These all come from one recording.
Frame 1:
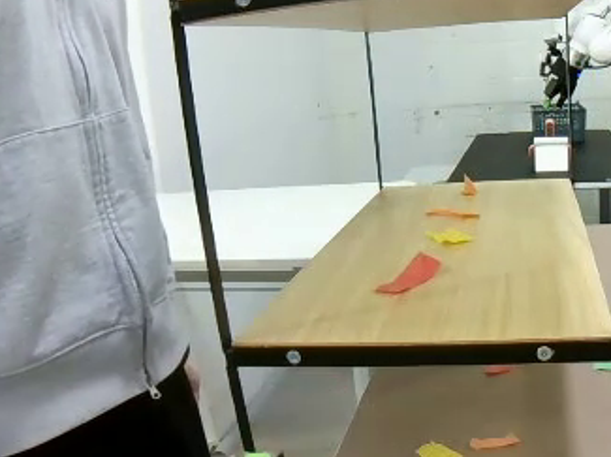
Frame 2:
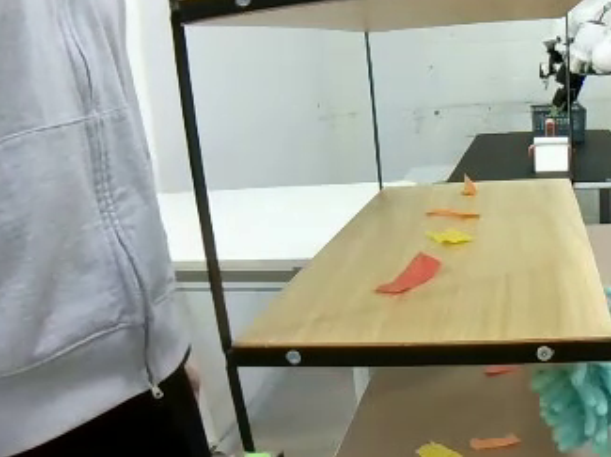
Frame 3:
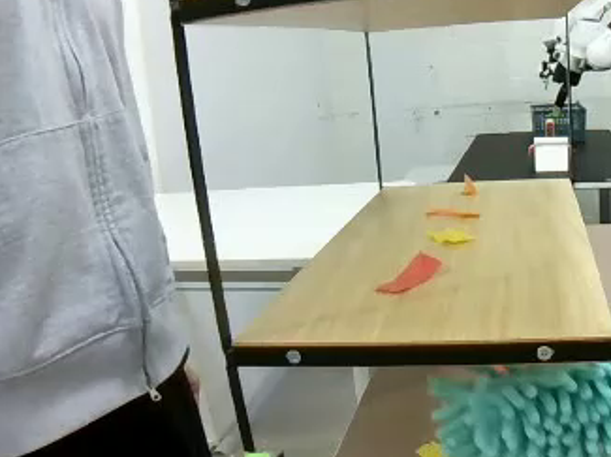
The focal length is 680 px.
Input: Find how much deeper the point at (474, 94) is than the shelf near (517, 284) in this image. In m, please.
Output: approx. 3.024 metres
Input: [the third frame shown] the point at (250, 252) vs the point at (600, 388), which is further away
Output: the point at (250, 252)
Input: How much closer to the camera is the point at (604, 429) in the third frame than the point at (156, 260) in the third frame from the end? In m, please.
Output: 0.315 metres
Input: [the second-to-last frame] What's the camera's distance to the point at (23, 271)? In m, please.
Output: approx. 0.537 metres
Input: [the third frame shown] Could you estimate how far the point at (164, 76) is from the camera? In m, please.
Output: approx. 2.042 metres
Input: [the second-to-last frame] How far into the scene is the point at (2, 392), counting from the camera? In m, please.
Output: approx. 0.521 metres
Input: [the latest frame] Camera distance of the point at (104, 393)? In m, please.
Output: approx. 0.595 metres
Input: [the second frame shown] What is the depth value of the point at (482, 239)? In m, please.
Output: approx. 0.473 metres
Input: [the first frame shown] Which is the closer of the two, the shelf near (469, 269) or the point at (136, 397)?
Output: the shelf near (469, 269)
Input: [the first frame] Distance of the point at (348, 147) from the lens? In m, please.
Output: approx. 3.554 metres
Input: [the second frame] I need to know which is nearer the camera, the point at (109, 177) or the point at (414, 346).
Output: the point at (414, 346)
